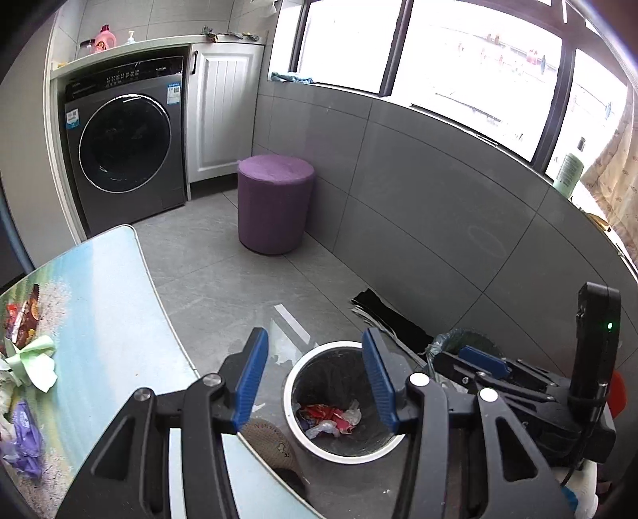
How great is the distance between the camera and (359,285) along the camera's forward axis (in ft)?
3.257

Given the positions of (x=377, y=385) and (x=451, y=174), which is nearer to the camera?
(x=377, y=385)

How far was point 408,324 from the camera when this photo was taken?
0.864 m

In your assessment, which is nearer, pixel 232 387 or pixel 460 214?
pixel 232 387

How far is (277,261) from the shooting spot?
101.4 centimetres

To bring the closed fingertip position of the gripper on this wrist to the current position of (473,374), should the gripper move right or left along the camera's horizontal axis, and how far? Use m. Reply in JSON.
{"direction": "right", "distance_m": 0.115}

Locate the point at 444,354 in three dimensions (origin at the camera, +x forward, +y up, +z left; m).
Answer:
(0.170, -0.069, -0.104)

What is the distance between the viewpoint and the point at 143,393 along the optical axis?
0.204ft

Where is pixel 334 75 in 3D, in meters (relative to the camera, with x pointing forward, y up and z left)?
(0.874, 0.900, -0.089)

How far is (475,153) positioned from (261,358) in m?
0.690

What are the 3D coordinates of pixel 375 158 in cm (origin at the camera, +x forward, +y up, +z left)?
(74.9, 37.3, -20.1)

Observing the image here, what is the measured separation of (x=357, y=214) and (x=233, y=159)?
2.821 ft

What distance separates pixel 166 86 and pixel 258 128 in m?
0.586

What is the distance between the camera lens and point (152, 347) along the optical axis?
0.671 ft

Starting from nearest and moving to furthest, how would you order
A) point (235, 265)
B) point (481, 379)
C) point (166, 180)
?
1. point (481, 379)
2. point (235, 265)
3. point (166, 180)

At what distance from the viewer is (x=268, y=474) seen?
0.479ft

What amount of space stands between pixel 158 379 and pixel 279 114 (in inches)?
47.05

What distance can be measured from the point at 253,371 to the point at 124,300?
25.5 cm

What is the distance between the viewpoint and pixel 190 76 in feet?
2.534

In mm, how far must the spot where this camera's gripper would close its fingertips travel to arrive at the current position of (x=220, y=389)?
67

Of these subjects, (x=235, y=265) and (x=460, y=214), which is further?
(x=235, y=265)

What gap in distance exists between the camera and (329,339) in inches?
30.97

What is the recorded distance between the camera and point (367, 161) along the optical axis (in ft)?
2.550

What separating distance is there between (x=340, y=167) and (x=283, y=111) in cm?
45.0

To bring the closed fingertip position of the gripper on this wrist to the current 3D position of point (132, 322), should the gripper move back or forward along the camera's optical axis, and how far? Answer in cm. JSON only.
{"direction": "forward", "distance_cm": 8.6}

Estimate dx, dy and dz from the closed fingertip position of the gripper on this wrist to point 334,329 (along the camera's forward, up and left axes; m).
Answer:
(0.691, -0.170, -0.064)

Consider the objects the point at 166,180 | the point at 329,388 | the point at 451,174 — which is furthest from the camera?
the point at 166,180
